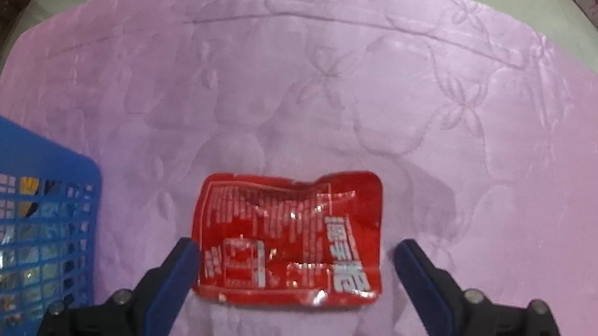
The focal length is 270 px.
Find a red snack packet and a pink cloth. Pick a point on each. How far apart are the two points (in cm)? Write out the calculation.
Red snack packet: at (289, 238), depth ≈ 11.4 cm
Pink cloth: at (339, 69), depth ≈ 13.2 cm
Offset across the image ≈ 8.7 cm
Depth offset = 13.2 - 11.4 = 1.8 cm
Total distance = √(offset across the image² + depth offset²) = √(8.7² + 1.8²) = 8.9 cm
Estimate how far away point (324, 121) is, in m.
0.129
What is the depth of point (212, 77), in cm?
14.0
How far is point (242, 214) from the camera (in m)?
0.118
